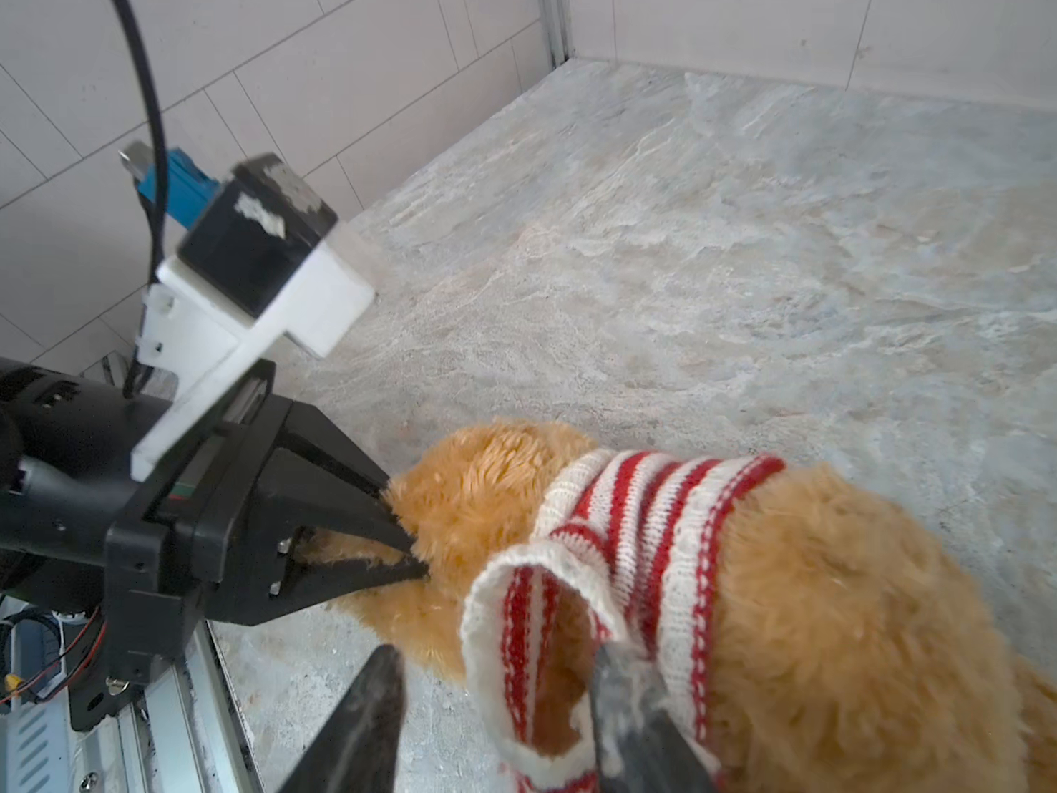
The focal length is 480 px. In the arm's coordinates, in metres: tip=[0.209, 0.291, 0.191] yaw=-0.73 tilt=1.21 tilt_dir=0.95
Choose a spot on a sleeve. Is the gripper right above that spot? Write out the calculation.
Sleeve: pixel (474, 648)
Spot straight below the gripper: (526, 715)
Gap right in the picture ≈ -0.011 m
Gap up in the picture ≈ 0.013 m
Picture right, in the arm's axes = (cos(yaw), sin(yaw)) = (cos(-0.73), sin(-0.73)) = (0.745, -0.667)
Picture up, in the arm's axes = (-sin(yaw), cos(yaw)) = (0.667, 0.745)
Move = gap right × picture right + gap up × picture up = -0.011 × (0.745, -0.667) + 0.013 × (0.667, 0.745) = (0.000, 0.017) m
New position = tip + move = (0.209, 0.291) + (0.000, 0.017) = (0.209, 0.308) m
Distance to move = √(0.000² + 0.017²) = 0.017 m
Lined up (within 0.02 m)? 0.017 < 0.02, so yes
